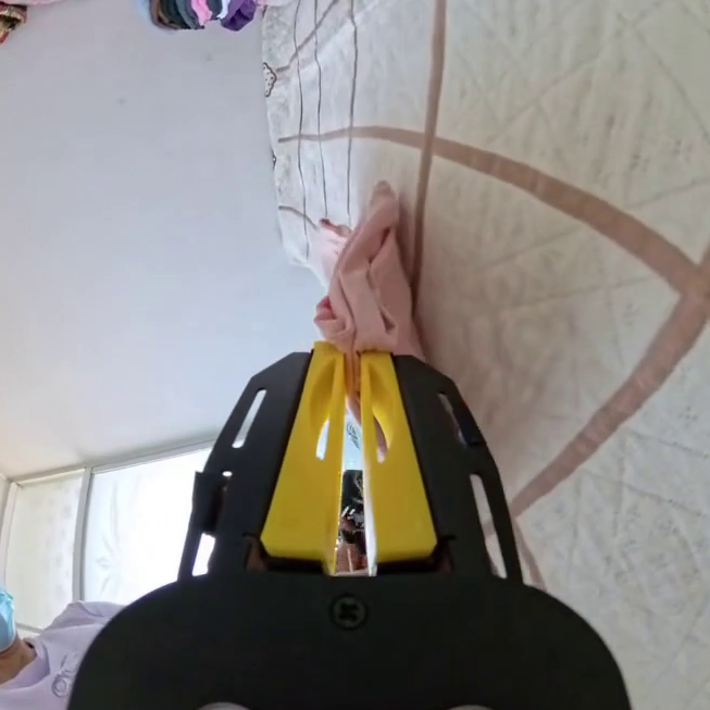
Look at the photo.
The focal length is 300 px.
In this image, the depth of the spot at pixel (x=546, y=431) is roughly 13.6 centimetres.
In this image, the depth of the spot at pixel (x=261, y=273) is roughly 88.8 centimetres.
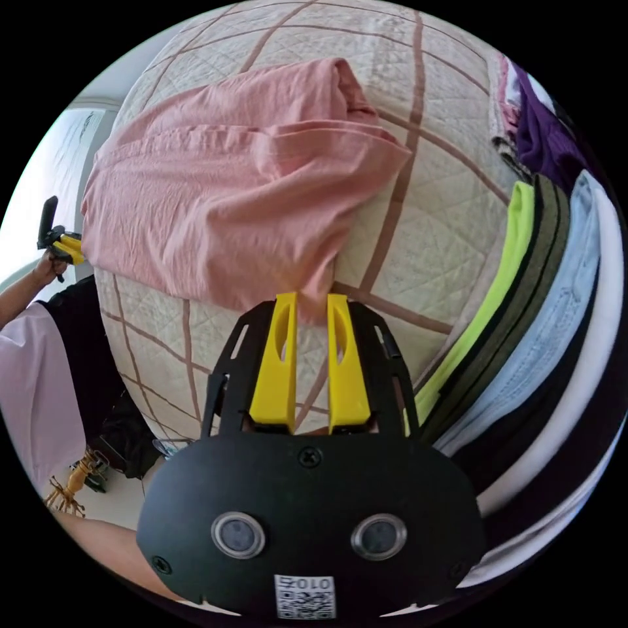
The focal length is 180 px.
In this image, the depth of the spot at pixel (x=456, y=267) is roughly 15.3 centimetres.
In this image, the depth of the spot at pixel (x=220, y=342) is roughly 21.9 centimetres.
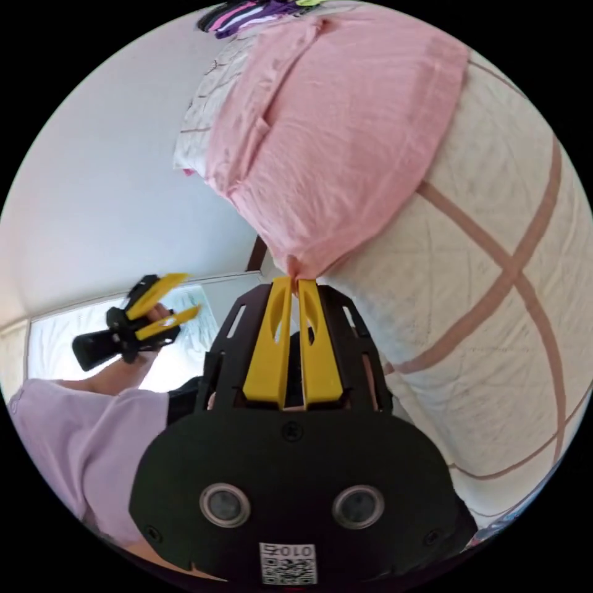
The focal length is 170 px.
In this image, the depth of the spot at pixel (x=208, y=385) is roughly 6.1 centimetres.
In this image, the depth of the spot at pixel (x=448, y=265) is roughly 11.0 centimetres.
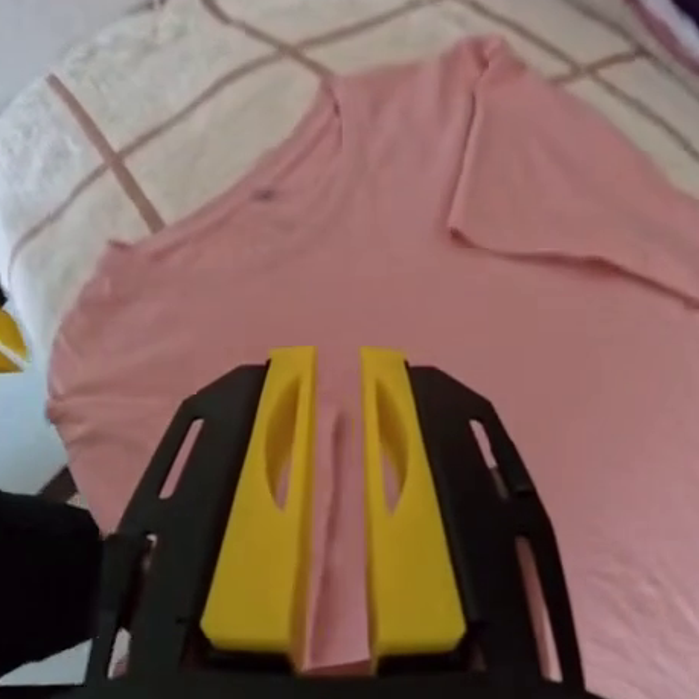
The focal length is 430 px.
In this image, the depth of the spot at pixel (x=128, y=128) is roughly 32.9 centimetres.
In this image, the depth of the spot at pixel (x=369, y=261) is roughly 25.7 centimetres.
